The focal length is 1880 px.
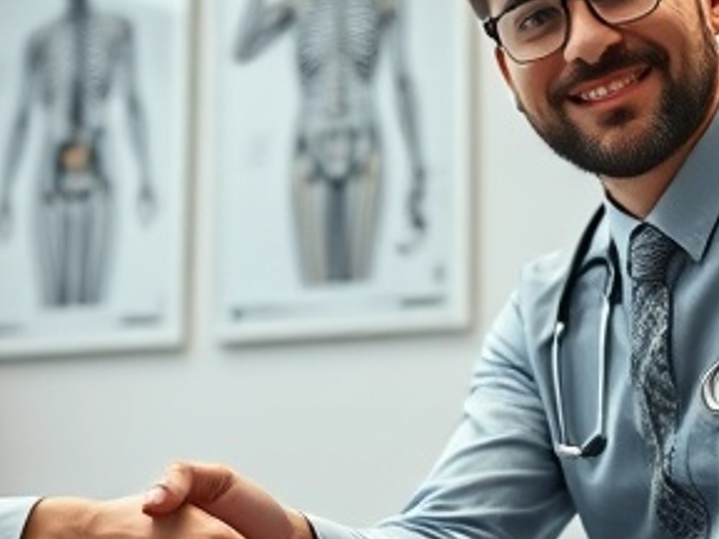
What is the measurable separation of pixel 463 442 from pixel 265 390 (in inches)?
66.0

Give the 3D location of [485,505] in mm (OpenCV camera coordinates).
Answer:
(125, 235, 1863)

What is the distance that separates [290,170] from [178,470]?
1863 millimetres

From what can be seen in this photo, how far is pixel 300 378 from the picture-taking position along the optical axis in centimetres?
352

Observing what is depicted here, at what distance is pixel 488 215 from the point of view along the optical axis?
3362 mm

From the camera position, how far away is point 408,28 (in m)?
3.47

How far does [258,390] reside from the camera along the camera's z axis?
3574 mm

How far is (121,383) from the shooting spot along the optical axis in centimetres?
375

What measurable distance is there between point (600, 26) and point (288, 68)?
1.87 meters

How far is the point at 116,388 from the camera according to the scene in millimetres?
3752

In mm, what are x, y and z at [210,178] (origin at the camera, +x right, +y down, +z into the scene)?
(-293, -179, 3697)

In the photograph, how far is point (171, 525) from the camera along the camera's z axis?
5.78 feet

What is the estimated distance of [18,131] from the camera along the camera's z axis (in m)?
3.94

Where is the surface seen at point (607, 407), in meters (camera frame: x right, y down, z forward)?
(0.23, 0.13, 1.72)

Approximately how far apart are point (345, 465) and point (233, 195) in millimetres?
587

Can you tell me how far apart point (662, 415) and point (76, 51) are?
245 cm
